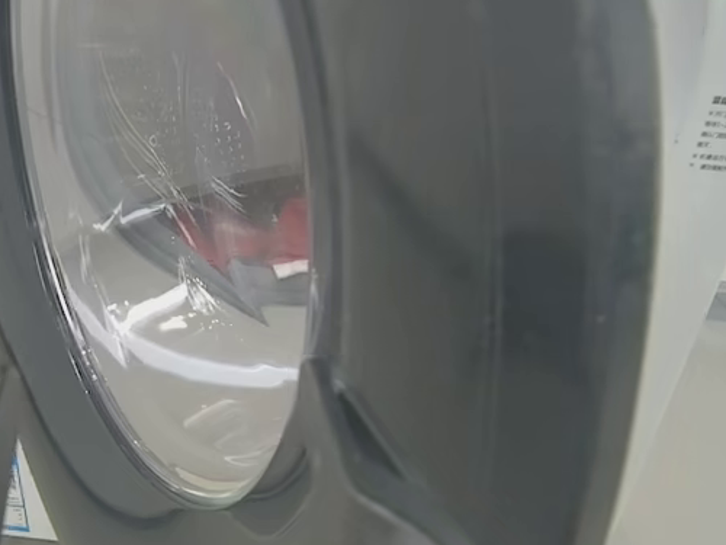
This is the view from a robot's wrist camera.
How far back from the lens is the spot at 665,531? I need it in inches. 32.3 inches
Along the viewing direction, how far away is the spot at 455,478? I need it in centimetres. 12.3 centimetres
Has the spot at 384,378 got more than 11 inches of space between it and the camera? no
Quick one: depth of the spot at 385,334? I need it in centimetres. 12.7 centimetres
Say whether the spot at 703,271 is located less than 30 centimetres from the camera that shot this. no
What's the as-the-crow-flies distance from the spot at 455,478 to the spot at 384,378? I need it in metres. 0.020 metres
